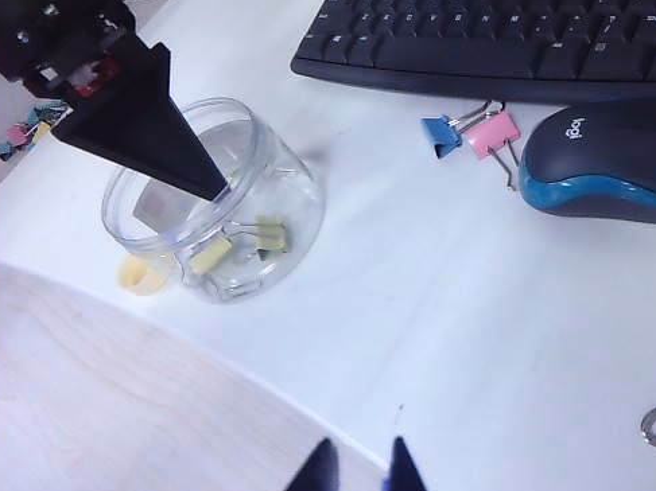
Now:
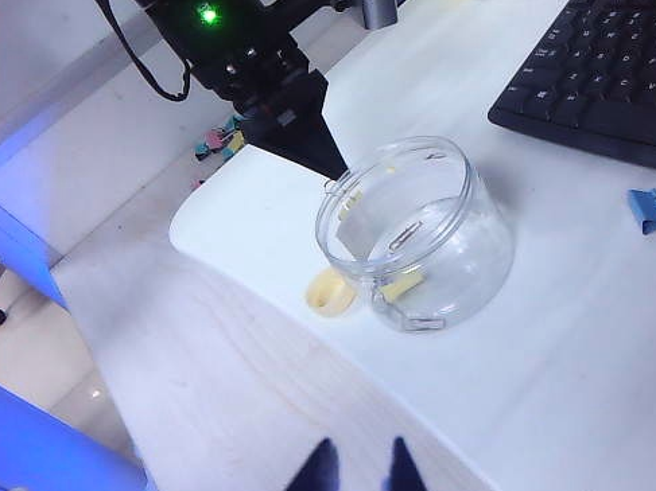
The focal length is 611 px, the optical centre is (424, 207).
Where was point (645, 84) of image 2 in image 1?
[428, 16]
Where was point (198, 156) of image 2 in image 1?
[1, 156]
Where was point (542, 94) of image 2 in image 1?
[337, 38]
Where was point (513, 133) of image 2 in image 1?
[315, 81]
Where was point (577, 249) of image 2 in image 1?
[381, 183]
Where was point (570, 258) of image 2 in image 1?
[376, 193]
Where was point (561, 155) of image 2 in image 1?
[363, 96]
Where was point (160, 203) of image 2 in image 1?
out of view
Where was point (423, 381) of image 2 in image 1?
[246, 337]
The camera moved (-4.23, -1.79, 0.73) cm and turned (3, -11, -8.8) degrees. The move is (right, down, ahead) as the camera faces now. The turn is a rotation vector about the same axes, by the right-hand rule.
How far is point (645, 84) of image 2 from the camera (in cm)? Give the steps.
Same point in image 1: (428, 16)
Lens distortion: small
Without the rotation = (428, 16) rotated by (-3, 11, 8.8) degrees = (573, 58)
Shift in x = 573 - 645 = -72 px
Pixels from centre = 573 - 424 = 149 px
Depth = (focal length · move right - pixels from centre · move ahead) / shift = (611 · (-4.23) - 149 · 0.73) / (-72) = (-2584.53 - 108.77) / (-72) = -2693.3 / (-72) = 37.4 cm
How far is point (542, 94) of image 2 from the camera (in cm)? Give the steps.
Same point in image 1: (337, 38)
Lens distortion: small
Without the rotation = (337, 38) rotated by (-3, 11, 8.8) degrees = (479, 71)
Shift in x = 479 - 542 = -63 px
Pixels from centre = 479 - 424 = 55 px
Depth = (focal length · move right - pixels from centre · move ahead) / shift = (611 · (-4.23) - 55 · 0.73) / (-63) = (-2584.53 - 40.15) / (-63) = -2624.68 / (-63) = 41.7 cm
